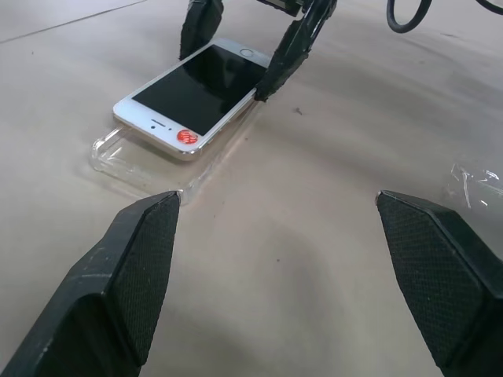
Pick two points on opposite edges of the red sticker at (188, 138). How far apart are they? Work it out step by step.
True size ≈ 1.0 cm
Endpoints: (179, 132), (195, 142)
Size in the image = √((195 − 179)² + (142 − 132)²) = 19 px
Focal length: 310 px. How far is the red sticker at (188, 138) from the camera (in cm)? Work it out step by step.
Depth = focal length × true size / size in the image = 310 × 1.0 / 19 = 16.3 cm
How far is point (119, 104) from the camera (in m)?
0.171
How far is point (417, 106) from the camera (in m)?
0.242
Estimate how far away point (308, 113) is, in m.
0.219
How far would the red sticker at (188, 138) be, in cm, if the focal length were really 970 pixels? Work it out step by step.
Depth = focal length × true size / size in the image = 970 × 1.0 / 19 = 51.1 cm
